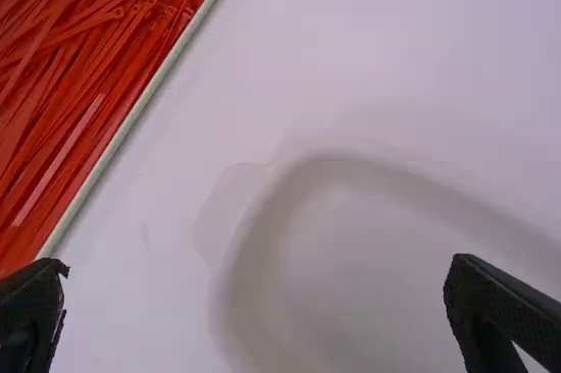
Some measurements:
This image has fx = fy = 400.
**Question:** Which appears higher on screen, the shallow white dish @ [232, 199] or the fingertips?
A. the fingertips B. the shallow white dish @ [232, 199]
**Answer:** B.

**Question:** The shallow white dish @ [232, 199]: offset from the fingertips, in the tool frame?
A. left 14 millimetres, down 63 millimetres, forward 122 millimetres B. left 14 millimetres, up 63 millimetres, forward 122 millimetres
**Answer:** A.

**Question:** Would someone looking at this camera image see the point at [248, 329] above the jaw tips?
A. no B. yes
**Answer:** A.

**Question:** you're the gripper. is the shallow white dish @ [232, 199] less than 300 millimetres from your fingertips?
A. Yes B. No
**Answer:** A.

